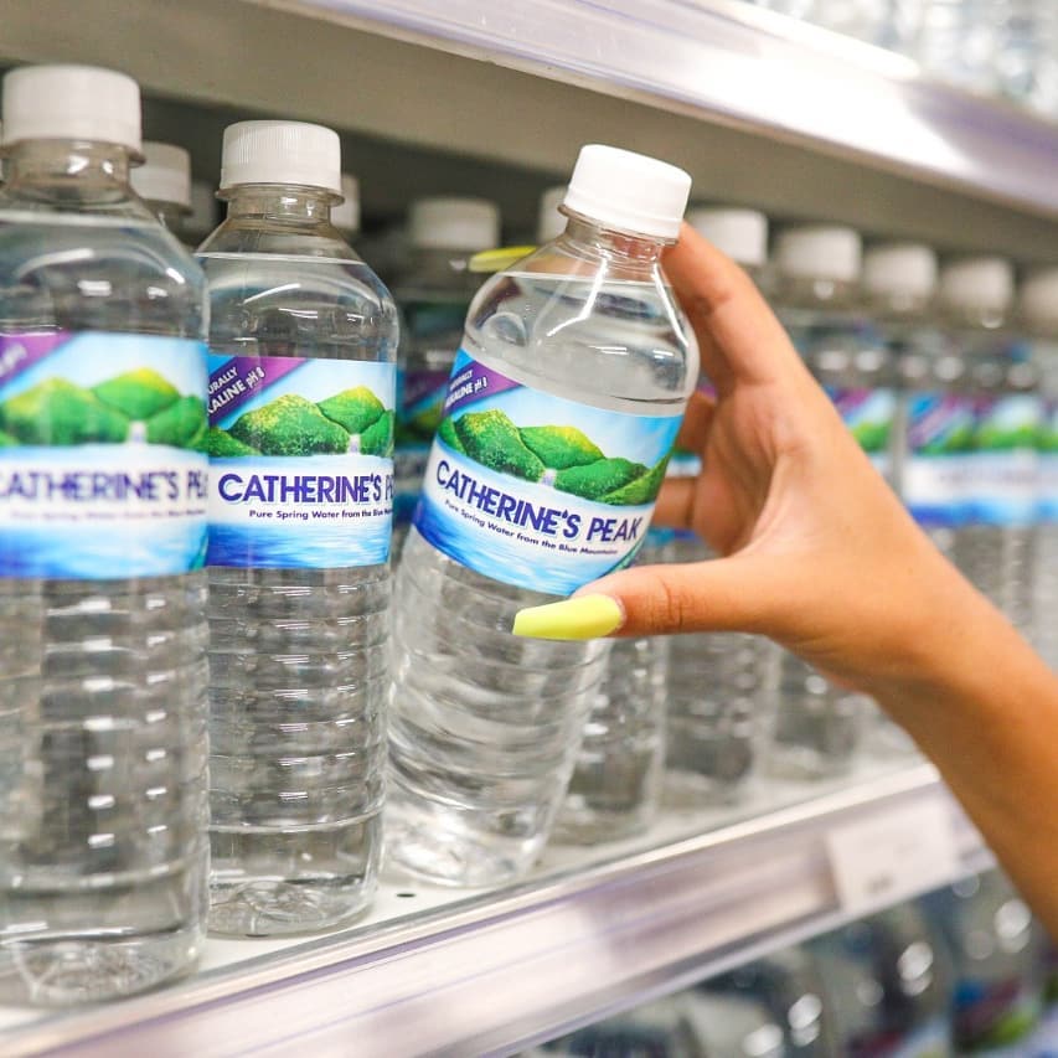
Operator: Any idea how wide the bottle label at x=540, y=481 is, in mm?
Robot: 58 mm
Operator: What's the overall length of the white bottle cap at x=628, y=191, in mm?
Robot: 30 mm
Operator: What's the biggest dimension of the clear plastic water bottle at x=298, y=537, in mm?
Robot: 211 mm
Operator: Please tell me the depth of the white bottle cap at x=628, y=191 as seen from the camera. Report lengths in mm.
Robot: 492 mm
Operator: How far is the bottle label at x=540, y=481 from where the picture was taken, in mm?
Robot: 486 mm
